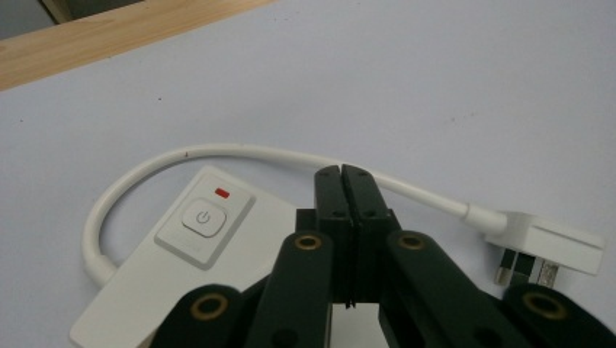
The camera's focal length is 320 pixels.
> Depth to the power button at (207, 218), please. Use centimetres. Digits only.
13.6
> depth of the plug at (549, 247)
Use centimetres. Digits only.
12.8
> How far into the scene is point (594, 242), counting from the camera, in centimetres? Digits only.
12.7
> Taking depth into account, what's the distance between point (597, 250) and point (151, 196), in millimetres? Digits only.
207
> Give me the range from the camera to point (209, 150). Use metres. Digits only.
0.181
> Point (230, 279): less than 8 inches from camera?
Yes.
